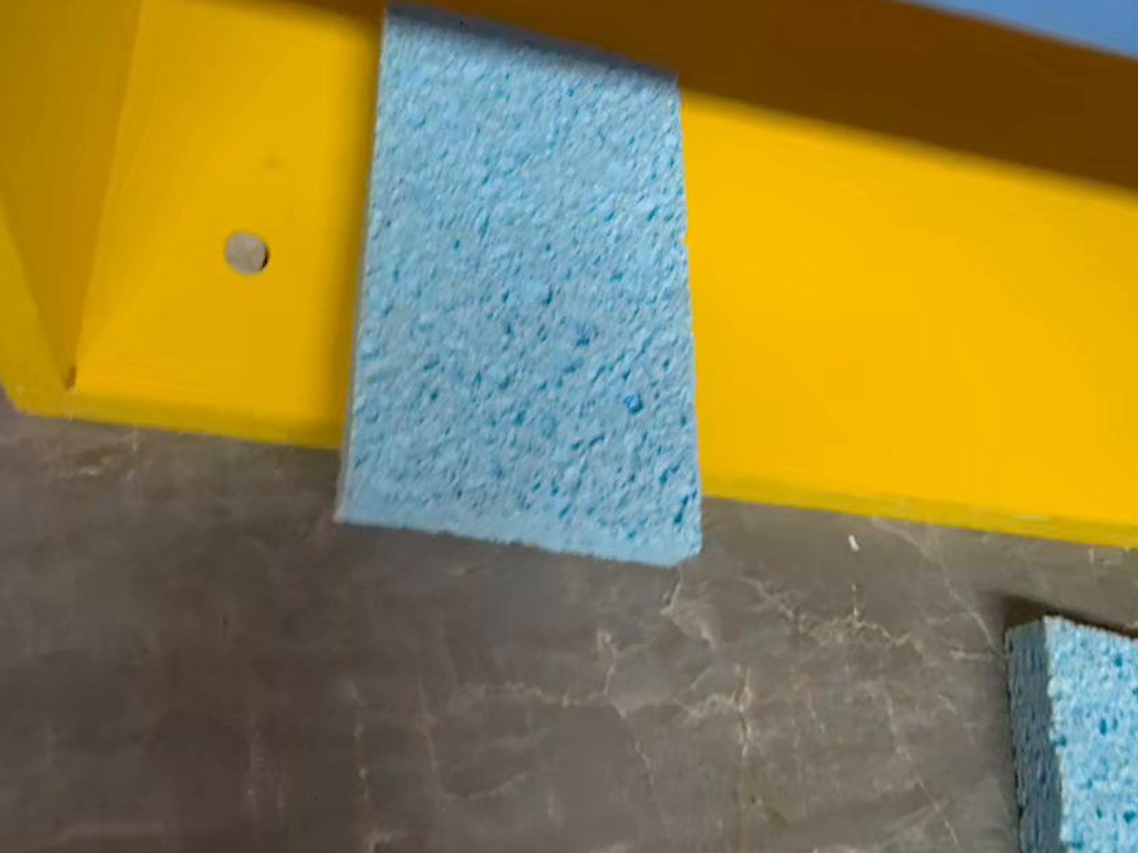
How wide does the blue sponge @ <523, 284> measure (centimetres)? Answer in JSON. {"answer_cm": 7.5}
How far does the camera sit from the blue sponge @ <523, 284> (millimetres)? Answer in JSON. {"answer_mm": 205}
